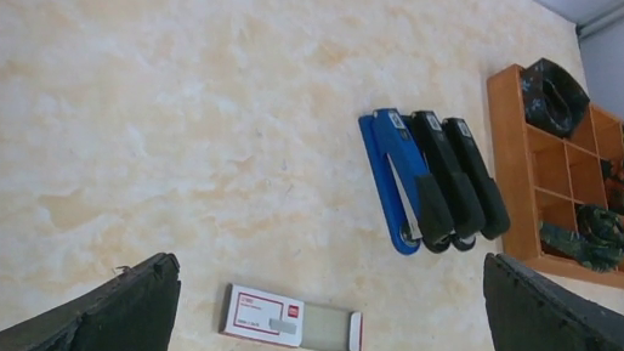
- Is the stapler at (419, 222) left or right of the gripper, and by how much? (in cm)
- Estimate: 8.8 cm to the right.
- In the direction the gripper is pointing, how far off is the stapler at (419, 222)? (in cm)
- It's 23.7 cm.
